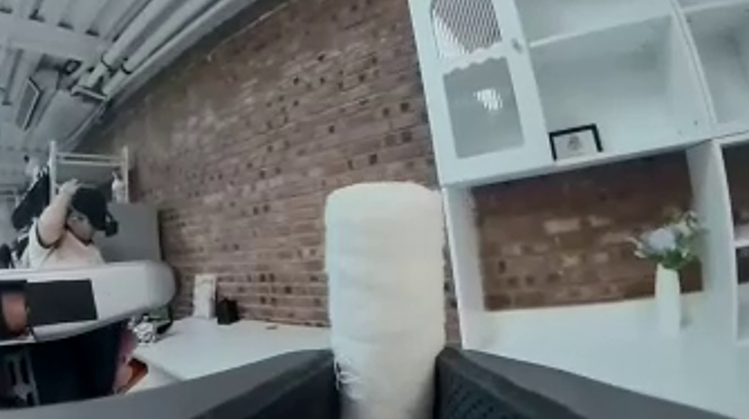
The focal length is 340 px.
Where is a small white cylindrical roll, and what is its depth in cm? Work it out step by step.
Location: (382, 314)
Edge pixels: (330, 335), (445, 331)
Span in the image = √((445 - 330)² + (335 - 331)²) = 115 px
Real span ≈ 3.6 cm
Distance = focal length · real span / span in the image = 340 · 3.6 / 115 = 10.6 cm
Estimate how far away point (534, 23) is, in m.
1.039
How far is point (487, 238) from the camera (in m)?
1.146
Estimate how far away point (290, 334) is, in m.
1.366
